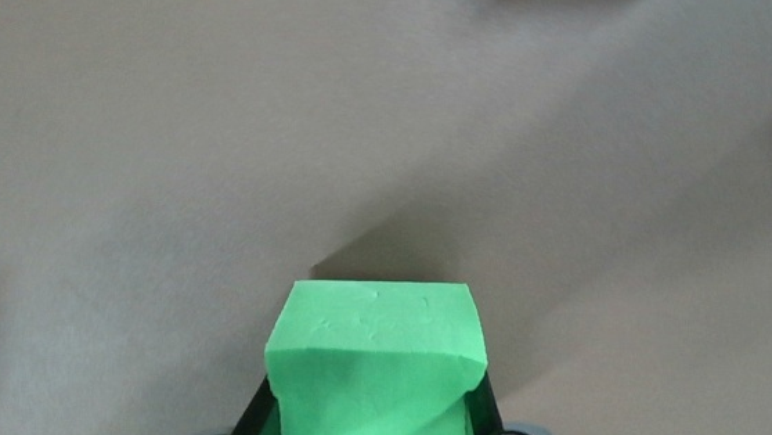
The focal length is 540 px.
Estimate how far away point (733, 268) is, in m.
0.203
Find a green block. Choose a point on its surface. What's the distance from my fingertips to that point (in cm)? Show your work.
Where the fingertips would meet: pixel (376, 395), depth ≈ 16.4 cm
Green block: pixel (375, 363), depth ≈ 13.6 cm
Ahead = object depth − fingertip depth = 13.6 − 16.4 = -2.8 cm
Right of the fingertips ≈ 0.2 cm
Down from the fingertips ≈ -1.8 cm
Distance = √(ahead² + right² + down²) = √((-2.8)² + 0.2² + (-1.8)²) = 3.3 cm
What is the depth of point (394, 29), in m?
0.187
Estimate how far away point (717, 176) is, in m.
0.197
